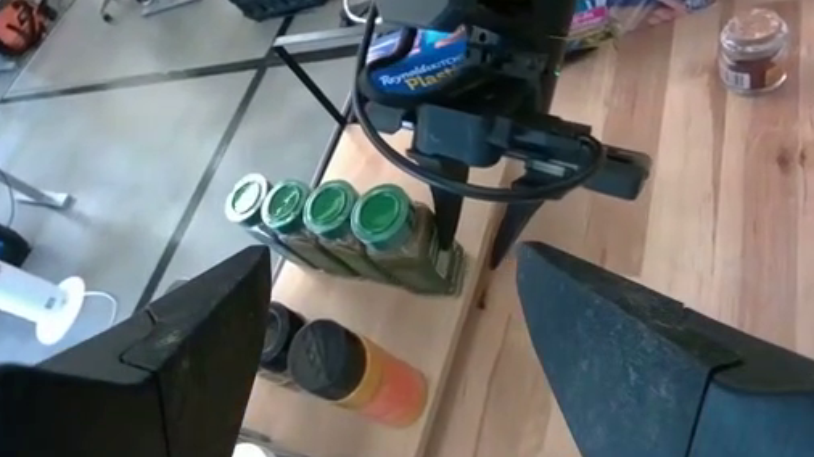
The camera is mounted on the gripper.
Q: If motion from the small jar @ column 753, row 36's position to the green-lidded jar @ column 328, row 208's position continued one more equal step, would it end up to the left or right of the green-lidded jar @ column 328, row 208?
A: Left
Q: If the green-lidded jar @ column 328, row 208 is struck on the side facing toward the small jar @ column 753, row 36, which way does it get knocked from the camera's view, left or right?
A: Left
